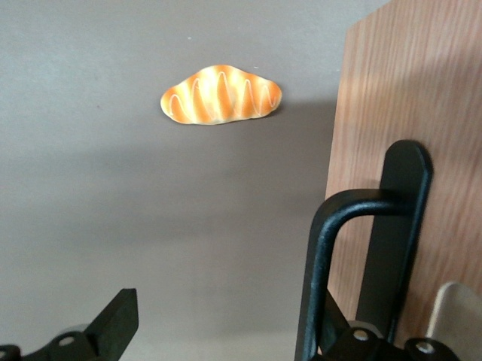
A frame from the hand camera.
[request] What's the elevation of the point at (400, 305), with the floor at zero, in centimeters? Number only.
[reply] 26.1
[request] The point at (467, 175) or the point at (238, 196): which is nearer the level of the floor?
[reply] point at (238, 196)
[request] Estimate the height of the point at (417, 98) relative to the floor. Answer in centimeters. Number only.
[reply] 24.0
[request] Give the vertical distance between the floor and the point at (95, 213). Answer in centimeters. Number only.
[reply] 0.0
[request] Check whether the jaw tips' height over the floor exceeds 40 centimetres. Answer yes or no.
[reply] No.
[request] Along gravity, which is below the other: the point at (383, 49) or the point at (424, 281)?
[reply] point at (383, 49)
